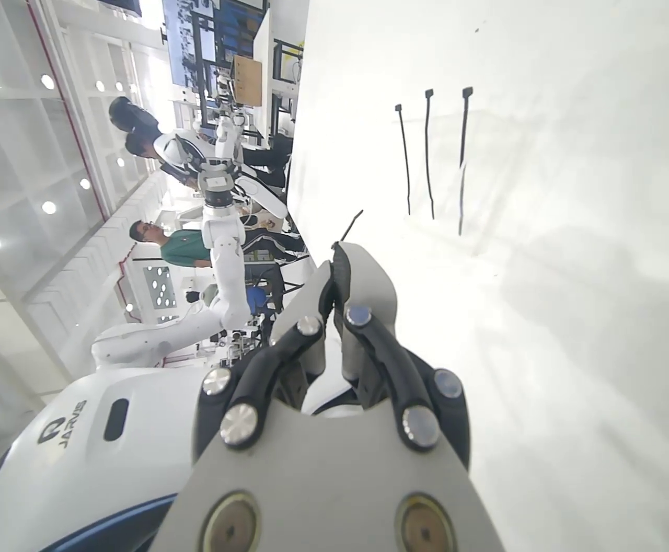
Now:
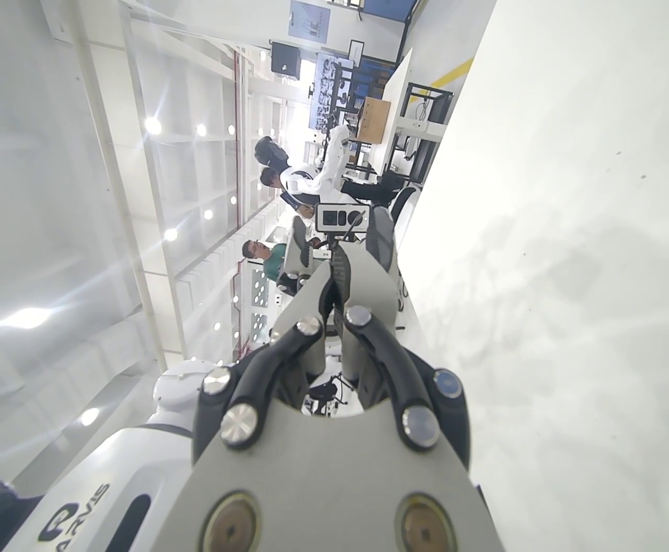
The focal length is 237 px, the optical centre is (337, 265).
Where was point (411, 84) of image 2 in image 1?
[279, 42]
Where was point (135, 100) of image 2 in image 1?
out of view
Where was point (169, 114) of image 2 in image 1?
out of view
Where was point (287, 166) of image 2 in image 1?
[159, 133]
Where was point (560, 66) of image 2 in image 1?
[332, 68]
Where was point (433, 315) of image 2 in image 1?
[307, 231]
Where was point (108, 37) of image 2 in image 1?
out of view
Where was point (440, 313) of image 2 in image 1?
[310, 228]
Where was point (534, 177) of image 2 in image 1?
[331, 133]
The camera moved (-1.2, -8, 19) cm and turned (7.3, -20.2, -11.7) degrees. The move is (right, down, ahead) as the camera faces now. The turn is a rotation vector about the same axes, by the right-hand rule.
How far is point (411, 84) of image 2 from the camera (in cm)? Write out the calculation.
In image 1: (279, 42)
Lens distortion: small
Without the rotation = (279, 42) rotated by (-7.3, 20.2, 11.7) degrees = (404, 93)
Shift in y = 93 - 84 = 9 px, too small to triangulate
Depth: about 191.6 cm
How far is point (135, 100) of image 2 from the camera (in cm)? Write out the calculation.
In image 1: out of view, so can't triangulate
Depth: about 284.2 cm
